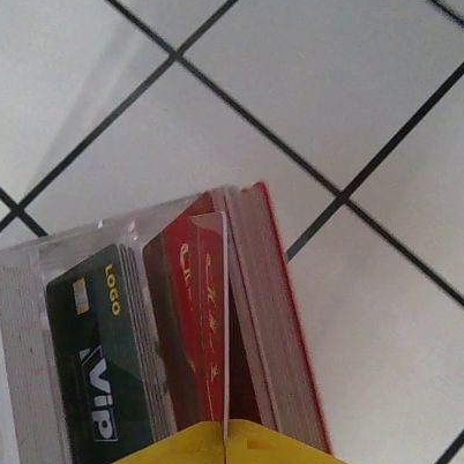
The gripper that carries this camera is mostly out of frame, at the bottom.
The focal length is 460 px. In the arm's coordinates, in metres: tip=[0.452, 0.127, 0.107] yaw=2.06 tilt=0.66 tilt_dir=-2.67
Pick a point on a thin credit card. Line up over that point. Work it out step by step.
Thin credit card: at (96, 353)
Going straight down, the gripper lands at: (218, 409)
Gap right in the image ≈ -0.037 m
Gap up in the image ≈ 0.021 m
Image right, in the arm's axes = (cos(yaw), sin(yaw)) = (cos(2.06), sin(2.06)) = (-0.470, 0.883)
Image up, in the arm's axes = (-sin(yaw), cos(yaw)) = (-0.883, -0.470)
Move = gap right × image right + gap up × image up = -0.037 × (-0.470, 0.883) + 0.021 × (-0.883, -0.470) = (-0.001, -0.043) m
New position = tip + move = (0.452, 0.127) + (-0.001, -0.043) = (0.451, 0.084) m
Length of the move = √((-0.001)² + (-0.043)²) = 0.043 m
Already lined up (within 0.02 m)? 0.043 ≥ 0.02, so no
